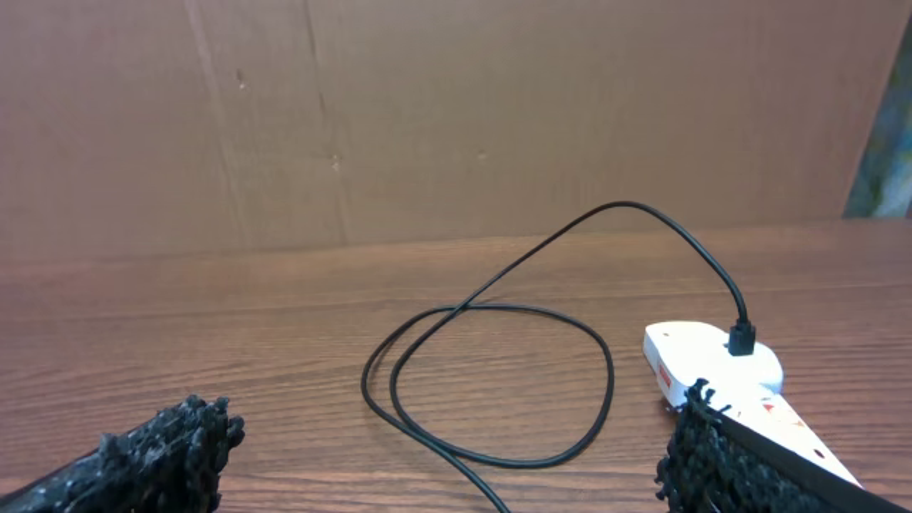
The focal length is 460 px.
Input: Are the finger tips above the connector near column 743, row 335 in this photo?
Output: No.
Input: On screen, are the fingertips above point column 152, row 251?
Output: No.
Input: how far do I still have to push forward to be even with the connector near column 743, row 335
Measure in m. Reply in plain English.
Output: The forward offset of the connector near column 743, row 335 from the gripper's fingertips along the tool axis is 0.173 meters.
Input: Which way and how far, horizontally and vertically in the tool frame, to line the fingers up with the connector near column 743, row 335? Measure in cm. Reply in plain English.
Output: The in-plane displacement from the gripper axis to the connector near column 743, row 335 amounts to 18.3 centimeters right and 9.6 centimeters down.
